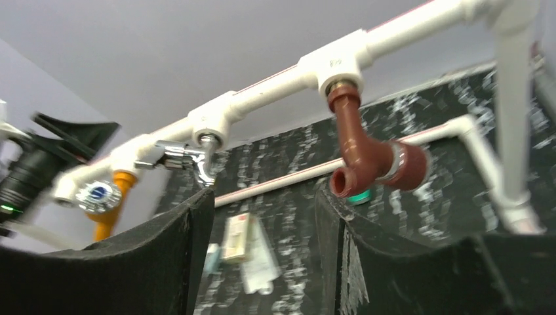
which way does the chrome tap at 172,154 need to move to get to the dark reddish-brown faucet at 387,162? left or right?
Answer:
right
Moving the gripper 20 cm ahead, are its fingertips left short of the chrome tap at 172,154?
Answer:
no
